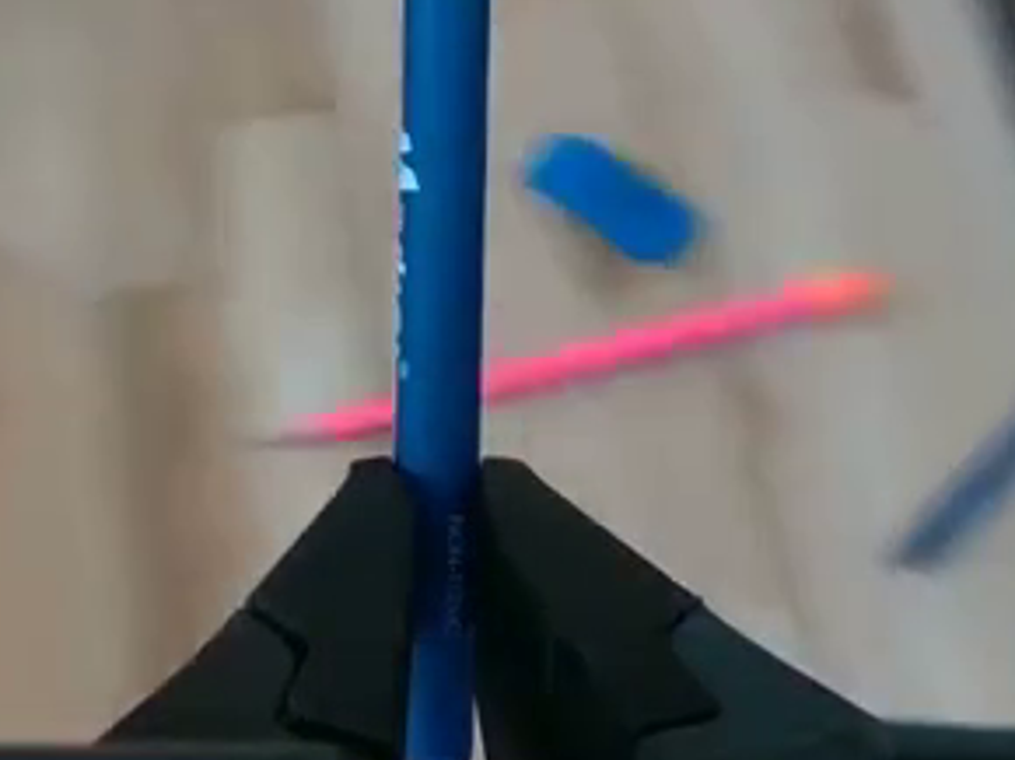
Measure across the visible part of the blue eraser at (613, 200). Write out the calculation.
Actual size ≈ 5.5 cm
Endpoints: (536, 149), (688, 250)
Size in pixels = √((688 - 536)² + (250 - 149)²) = 182 px
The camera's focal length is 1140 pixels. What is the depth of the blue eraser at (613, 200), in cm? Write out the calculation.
Distance from the camera = focal length · actual size / size in pixels = 1140 · 5.5 / 182 = 34.5 cm
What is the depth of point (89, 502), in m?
0.32
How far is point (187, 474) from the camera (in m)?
0.32
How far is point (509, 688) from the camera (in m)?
0.08
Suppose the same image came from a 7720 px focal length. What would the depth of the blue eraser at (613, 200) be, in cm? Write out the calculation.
Distance from the camera = focal length · actual size / size in pixels = 7720 · 5.5 / 182 = 233.3 cm
